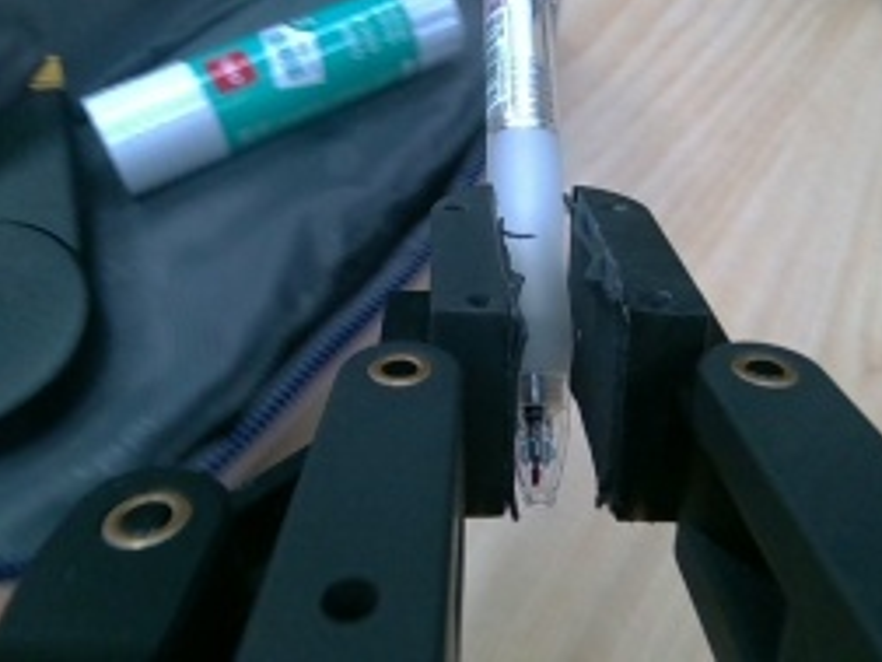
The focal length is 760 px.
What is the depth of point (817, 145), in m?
0.22
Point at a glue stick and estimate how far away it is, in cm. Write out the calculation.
Pixel: (229, 96)
Edges: (106, 149), (453, 0)
Size in pixels = √((453 - 106)² + (149 - 0)²) = 378 px
True size ≈ 9.5 cm
Distance from the camera = focal length × true size / size in pixels = 760 × 9.5 / 378 = 19.1 cm
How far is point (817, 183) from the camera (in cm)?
21.2
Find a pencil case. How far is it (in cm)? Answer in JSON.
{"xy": [173, 302], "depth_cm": 17.1}
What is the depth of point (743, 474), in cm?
6.2
